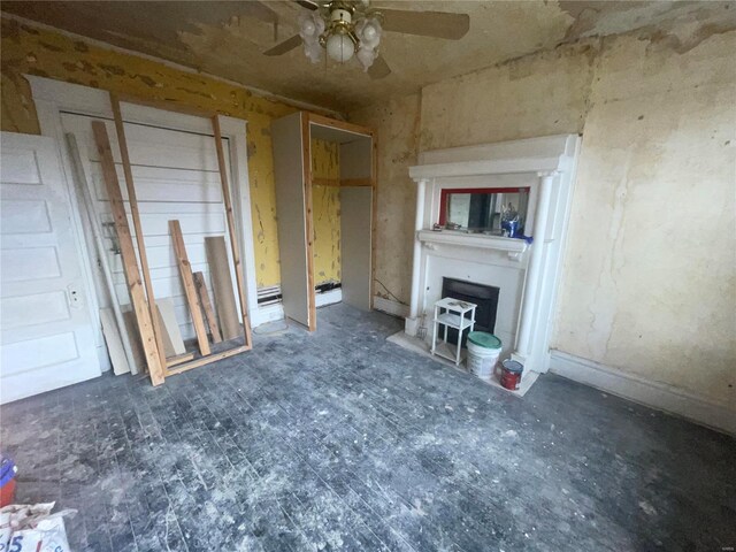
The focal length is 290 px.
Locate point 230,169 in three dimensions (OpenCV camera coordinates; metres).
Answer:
(-1.44, -1.11, 3.07)

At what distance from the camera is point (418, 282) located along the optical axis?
3.23 metres

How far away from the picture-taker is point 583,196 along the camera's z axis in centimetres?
227

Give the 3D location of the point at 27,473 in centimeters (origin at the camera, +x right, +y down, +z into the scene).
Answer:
(-187, 108, 161)

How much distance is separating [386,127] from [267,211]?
1.73m

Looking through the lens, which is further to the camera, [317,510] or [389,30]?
[389,30]

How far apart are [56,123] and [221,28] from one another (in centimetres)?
139

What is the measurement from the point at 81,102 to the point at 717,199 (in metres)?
4.40

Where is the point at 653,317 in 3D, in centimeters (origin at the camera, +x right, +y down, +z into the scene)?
(205, 30, 211)

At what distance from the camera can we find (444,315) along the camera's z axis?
2768mm

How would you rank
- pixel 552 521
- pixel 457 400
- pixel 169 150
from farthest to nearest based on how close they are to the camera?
1. pixel 169 150
2. pixel 457 400
3. pixel 552 521

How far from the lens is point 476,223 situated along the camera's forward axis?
2.76m

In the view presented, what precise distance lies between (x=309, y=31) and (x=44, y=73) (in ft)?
7.02

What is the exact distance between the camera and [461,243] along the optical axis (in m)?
2.69

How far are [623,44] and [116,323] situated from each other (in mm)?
4356

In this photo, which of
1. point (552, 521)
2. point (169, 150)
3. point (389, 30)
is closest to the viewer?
point (552, 521)

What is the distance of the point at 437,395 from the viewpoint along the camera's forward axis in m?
2.29

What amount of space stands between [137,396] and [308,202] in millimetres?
2180

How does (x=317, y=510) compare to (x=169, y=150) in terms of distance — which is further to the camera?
(x=169, y=150)

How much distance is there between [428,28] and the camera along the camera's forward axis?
182 cm

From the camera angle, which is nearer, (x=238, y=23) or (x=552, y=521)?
(x=552, y=521)

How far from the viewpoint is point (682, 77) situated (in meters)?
1.84

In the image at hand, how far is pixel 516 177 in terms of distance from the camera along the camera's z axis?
7.90 feet
